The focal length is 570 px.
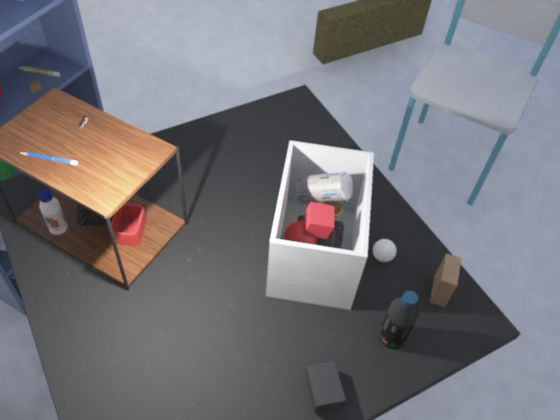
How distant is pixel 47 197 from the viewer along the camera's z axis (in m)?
1.306

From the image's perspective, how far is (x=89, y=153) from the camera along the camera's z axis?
3.990 ft

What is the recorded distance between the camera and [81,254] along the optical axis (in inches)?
53.85

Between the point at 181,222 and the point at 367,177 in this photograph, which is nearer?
the point at 367,177

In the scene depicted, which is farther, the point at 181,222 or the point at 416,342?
the point at 181,222

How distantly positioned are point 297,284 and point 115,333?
1.374ft

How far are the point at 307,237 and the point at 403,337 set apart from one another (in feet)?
0.991

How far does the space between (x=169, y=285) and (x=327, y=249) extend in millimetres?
410

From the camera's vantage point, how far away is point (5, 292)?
1.984 meters

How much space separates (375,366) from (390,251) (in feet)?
0.924

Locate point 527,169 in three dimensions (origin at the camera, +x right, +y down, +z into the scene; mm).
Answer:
(1161, -190, 2693)

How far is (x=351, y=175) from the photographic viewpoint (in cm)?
140.2

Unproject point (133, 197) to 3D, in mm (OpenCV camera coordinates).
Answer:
(-383, -34, 1488)

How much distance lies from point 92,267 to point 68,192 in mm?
271

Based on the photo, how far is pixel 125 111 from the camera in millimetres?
2786

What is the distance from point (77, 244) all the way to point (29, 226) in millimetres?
138

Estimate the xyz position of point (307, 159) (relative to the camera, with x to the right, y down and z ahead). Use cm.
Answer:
(6.8, -12.2, 138.2)

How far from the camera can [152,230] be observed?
1425 mm

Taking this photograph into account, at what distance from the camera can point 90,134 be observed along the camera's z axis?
1.252m

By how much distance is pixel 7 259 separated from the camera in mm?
1911
